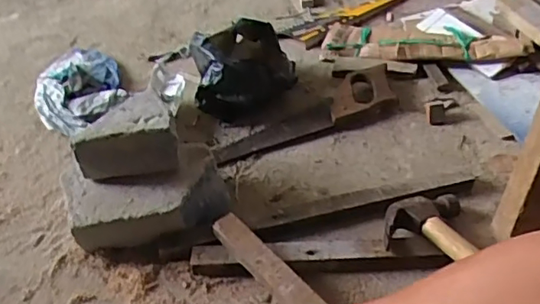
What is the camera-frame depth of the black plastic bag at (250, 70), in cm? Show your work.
Edge pixels: (195, 96), (294, 62)
Real size across the view: about 17.4 cm
Size in the image = sqrt((294 - 195)^2 + (96 - 62)^2) = 105 px
Focal length: about 560 px
Depth = focal length * real size / size in the image = 560 * 17.4 / 105 = 92.8 cm
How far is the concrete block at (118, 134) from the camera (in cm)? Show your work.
Edge pixels: (70, 142), (178, 142)
Real size across the view: about 14.2 cm
Size in the image = 178 - 70 = 108 px
Depth = focal length * real size / size in the image = 560 * 14.2 / 108 = 73.6 cm
